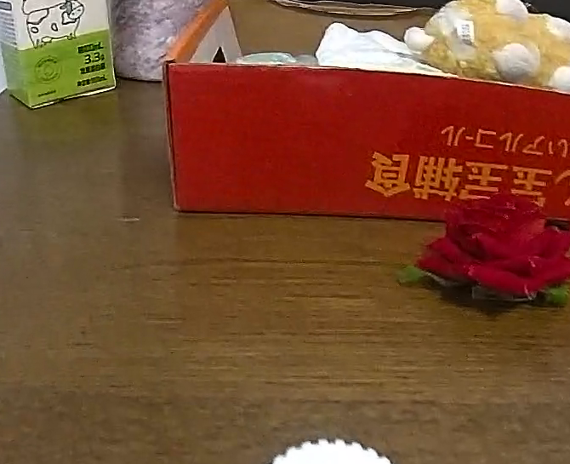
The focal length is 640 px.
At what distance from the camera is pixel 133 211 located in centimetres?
29.6

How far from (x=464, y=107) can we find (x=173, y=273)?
13.9 centimetres

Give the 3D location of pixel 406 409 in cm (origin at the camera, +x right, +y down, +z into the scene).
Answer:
(3.7, 5.3, 18.5)

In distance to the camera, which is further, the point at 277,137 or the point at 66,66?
the point at 66,66

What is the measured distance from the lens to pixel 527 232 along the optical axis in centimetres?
22.2

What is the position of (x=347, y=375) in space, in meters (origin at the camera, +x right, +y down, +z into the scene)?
(0.020, 0.045, 0.198)

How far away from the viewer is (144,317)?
0.222 m

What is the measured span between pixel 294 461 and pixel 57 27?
393 millimetres

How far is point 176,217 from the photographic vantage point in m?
0.289

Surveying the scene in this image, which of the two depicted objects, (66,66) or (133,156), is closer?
(133,156)

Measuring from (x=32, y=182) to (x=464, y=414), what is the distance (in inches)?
10.09

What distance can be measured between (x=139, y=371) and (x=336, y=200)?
0.127m

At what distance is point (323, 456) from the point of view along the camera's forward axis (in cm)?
14.6

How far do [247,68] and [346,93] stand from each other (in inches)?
1.63

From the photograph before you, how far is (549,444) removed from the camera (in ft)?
0.565

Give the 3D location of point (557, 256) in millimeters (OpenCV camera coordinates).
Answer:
(103, 6, 226)

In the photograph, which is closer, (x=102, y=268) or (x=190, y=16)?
(x=102, y=268)

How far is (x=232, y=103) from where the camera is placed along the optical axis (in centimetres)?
26.3

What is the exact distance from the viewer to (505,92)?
25.5cm

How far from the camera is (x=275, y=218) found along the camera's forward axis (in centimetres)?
29.0

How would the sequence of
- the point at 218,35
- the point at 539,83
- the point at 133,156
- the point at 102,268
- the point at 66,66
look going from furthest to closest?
the point at 66,66 → the point at 218,35 → the point at 133,156 → the point at 539,83 → the point at 102,268

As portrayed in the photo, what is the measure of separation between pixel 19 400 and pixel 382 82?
0.183 metres

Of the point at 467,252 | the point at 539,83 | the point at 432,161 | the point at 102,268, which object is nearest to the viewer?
the point at 467,252
